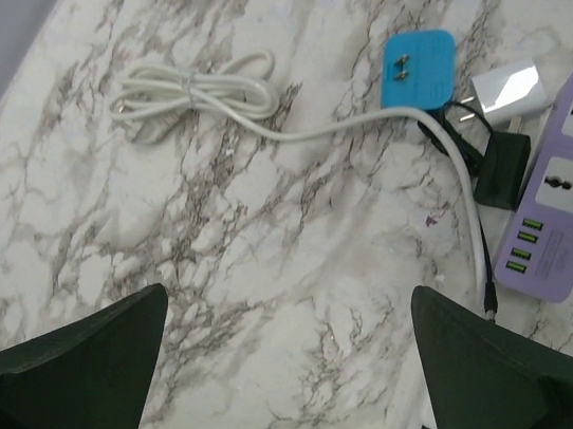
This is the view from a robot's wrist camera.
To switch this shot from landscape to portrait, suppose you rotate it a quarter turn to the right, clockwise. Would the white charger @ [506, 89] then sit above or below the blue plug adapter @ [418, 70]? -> below
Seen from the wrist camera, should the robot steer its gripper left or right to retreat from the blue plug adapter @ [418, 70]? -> left
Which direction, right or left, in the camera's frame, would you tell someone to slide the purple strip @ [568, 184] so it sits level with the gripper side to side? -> left
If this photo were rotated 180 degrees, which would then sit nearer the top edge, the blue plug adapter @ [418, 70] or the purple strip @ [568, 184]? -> the purple strip
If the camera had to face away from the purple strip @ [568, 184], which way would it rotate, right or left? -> left
